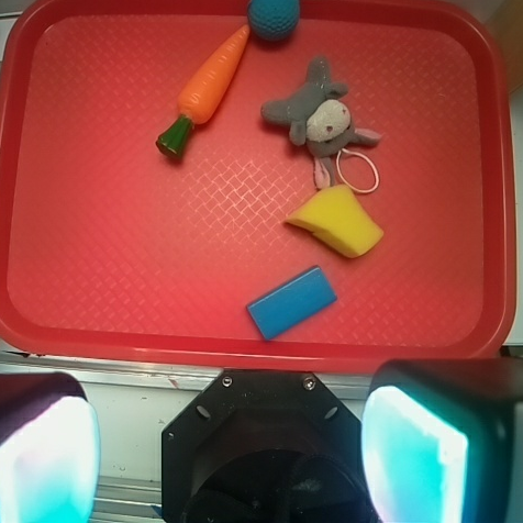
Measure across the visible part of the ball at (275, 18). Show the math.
Real size: about 3.9 cm
Opposite edges: (248, 18), (299, 18)
Size in pixels = 299 - 248 = 51 px
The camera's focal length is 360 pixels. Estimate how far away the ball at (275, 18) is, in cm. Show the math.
Distance from the camera = focal length * real size / size in pixels = 360 * 3.9 / 51 = 27.5 cm
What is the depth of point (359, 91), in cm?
28.6
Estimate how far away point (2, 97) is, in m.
0.282
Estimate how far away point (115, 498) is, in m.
0.275
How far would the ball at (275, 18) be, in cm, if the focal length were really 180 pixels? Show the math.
Distance from the camera = focal length * real size / size in pixels = 180 * 3.9 / 51 = 13.8 cm
